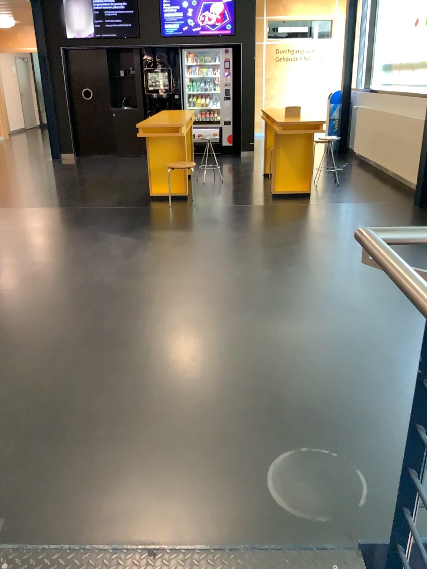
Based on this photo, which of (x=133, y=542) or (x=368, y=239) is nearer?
(x=368, y=239)

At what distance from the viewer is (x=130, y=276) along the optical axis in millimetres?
3662

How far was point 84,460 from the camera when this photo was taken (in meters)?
1.89

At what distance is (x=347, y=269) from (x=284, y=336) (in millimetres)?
1207

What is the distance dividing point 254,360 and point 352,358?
0.50 metres

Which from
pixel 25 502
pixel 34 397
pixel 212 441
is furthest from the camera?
pixel 34 397

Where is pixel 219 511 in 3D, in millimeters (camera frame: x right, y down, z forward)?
(19, 752, 1661)

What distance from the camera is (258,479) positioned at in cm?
179

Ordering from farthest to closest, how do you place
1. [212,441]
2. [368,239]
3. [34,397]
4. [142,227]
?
1. [142,227]
2. [34,397]
3. [212,441]
4. [368,239]

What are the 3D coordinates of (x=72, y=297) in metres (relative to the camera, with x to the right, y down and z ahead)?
(-0.94, 0.09, 3.32)

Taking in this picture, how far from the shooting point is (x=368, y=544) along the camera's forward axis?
1.56 m

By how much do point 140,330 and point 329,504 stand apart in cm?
152

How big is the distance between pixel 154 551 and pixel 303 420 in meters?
0.82

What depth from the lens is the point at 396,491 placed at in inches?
55.4

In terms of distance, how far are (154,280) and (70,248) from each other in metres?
1.12

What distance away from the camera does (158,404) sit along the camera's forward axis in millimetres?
2211

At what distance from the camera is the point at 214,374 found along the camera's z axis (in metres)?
2.43

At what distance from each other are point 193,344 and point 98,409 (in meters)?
0.70

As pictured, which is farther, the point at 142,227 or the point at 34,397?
the point at 142,227

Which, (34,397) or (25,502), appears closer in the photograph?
(25,502)

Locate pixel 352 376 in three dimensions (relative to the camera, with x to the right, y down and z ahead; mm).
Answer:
(661, 439, 2382)

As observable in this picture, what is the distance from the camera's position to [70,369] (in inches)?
97.9

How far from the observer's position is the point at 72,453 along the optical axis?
1.92 m
